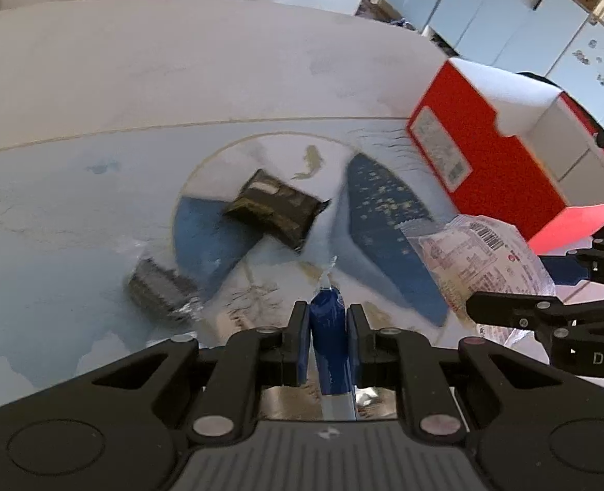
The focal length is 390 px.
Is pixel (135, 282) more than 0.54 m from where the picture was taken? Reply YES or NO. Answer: NO
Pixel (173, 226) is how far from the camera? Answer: 28.5 cm from the camera.
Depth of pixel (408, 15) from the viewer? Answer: Estimated at 255.6 cm.
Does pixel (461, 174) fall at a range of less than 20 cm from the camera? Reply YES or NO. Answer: NO
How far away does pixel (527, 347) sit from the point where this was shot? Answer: The depth is 31.8 cm.
